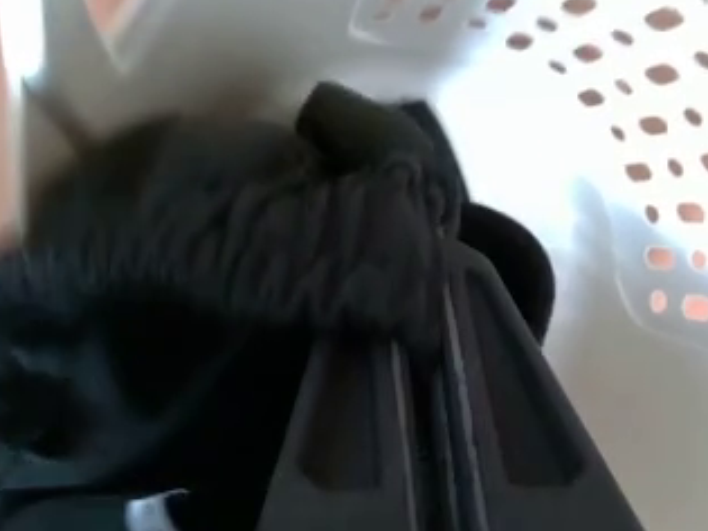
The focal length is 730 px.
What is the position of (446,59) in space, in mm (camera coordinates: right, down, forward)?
(60, -137, 488)

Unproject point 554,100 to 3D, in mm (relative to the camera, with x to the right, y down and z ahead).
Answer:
(135, -112, 497)

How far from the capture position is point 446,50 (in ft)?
1.574

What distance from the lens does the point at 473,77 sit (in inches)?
19.78

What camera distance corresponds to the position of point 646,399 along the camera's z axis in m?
0.450

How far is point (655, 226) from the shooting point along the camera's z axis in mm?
496

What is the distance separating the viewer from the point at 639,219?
506mm

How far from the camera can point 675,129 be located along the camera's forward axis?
440 mm

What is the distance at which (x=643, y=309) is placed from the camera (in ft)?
1.630

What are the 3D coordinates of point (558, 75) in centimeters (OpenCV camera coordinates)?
(13.0, -12.2, 46.9)

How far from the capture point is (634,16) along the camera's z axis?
386 millimetres

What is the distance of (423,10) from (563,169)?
169 millimetres

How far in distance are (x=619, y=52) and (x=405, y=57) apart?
0.135 metres

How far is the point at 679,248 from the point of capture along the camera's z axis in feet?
1.581
